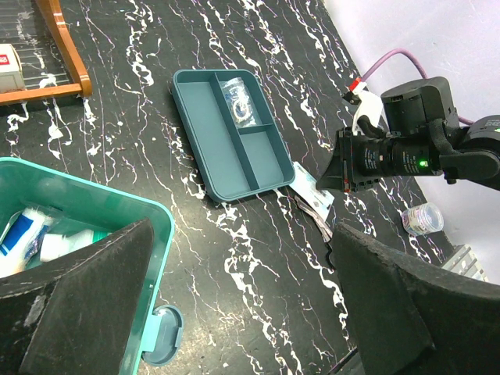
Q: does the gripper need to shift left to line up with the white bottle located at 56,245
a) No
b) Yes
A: b) Yes
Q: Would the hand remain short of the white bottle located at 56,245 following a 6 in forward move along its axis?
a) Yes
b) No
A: b) No
